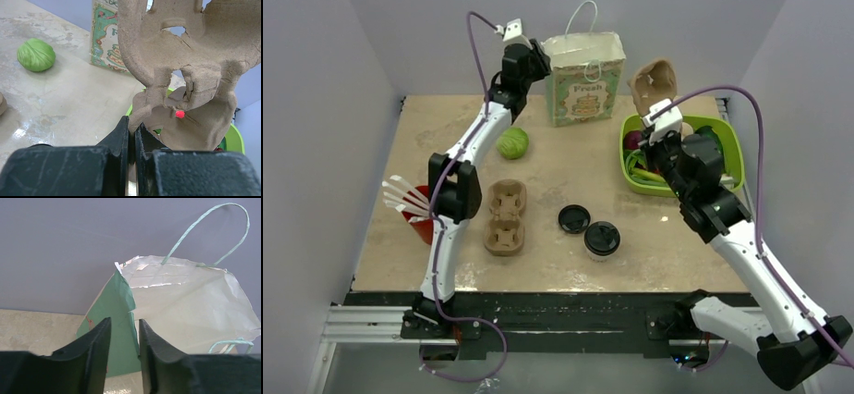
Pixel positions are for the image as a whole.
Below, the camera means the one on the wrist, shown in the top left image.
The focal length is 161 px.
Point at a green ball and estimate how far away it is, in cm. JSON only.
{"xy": [36, 54], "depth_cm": 45.0}
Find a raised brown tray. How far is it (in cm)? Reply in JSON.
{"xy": [195, 81], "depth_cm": 9.4}
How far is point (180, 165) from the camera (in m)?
0.032
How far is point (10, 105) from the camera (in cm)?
43.9
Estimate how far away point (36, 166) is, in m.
0.032
